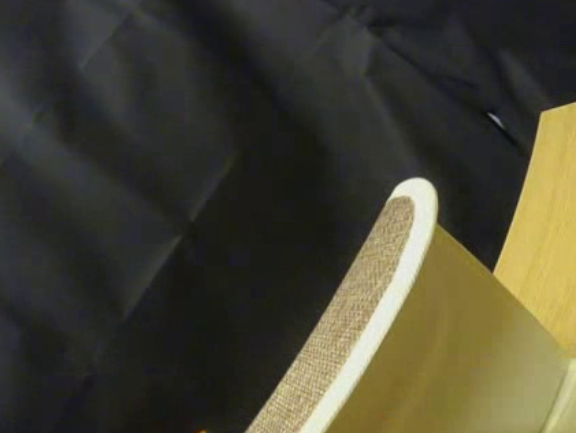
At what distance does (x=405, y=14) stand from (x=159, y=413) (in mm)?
1086

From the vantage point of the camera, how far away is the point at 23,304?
2.315 ft

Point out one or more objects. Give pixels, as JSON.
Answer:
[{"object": "storage box lid", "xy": [345, 322]}]

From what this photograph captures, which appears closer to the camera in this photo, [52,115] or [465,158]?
[52,115]

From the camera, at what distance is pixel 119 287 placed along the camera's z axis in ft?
2.57

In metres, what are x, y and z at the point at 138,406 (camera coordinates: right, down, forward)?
(-0.287, 0.425, 0.772)

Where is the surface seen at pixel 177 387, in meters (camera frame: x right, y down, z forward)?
(-0.214, 0.385, 0.807)

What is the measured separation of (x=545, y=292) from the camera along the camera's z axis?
0.49 meters

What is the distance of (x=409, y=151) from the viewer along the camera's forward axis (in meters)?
0.94

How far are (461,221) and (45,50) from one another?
994 millimetres

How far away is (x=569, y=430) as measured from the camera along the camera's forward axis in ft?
0.69

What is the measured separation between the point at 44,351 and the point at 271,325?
45.9 cm

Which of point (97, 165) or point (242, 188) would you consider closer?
point (97, 165)

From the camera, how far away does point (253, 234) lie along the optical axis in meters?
0.90

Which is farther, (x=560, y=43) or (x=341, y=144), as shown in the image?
(x=341, y=144)

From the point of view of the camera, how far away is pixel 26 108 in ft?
2.42

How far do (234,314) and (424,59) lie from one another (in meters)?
0.75

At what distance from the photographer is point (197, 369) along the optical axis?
2.716 feet
